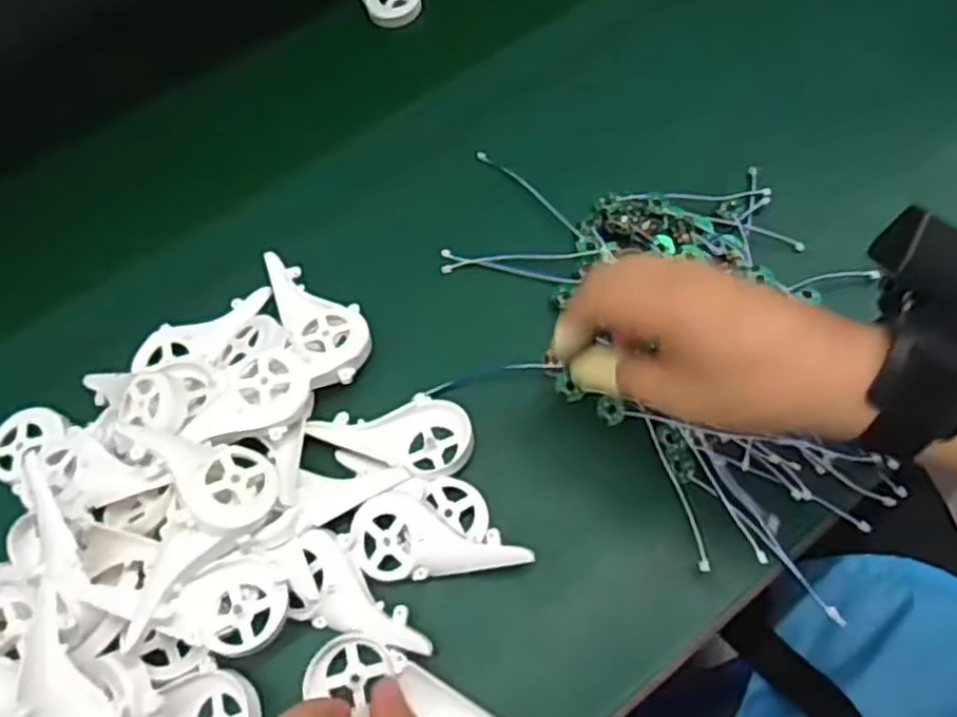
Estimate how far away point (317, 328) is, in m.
0.451
